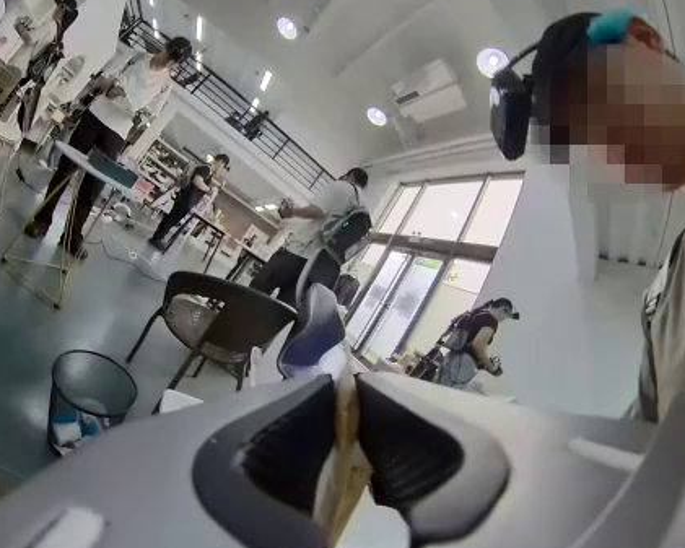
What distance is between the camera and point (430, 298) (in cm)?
403.2

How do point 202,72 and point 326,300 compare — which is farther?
point 202,72

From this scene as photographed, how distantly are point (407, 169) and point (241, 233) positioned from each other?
14.063ft

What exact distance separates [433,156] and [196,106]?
513.3 centimetres

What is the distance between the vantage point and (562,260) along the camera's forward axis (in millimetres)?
2413

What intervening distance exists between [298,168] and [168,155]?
295.0cm

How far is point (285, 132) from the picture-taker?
5.37 meters

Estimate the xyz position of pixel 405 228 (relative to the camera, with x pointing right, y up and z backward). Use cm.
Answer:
(141.8, 101.1, -531.4)

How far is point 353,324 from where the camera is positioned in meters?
5.04

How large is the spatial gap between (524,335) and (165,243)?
4901 mm

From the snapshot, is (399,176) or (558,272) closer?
(558,272)

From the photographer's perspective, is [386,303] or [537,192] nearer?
[537,192]

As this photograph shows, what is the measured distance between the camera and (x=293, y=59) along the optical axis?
432.5 centimetres

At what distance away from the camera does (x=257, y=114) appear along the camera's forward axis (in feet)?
15.85

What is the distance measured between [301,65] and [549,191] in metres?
5.54

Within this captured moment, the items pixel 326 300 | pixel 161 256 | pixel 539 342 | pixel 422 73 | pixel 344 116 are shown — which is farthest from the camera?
pixel 344 116

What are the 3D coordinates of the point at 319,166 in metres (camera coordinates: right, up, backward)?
(-0.585, 2.776, -5.966)

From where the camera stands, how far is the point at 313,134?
5.65 m

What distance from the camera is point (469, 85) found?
3510 millimetres

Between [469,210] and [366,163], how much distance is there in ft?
11.52

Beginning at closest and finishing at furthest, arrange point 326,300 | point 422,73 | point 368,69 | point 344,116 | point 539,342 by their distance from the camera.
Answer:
point 326,300, point 539,342, point 422,73, point 368,69, point 344,116

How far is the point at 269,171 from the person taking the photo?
5.10 metres

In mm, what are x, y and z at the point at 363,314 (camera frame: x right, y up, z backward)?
(433, -836, -4981)
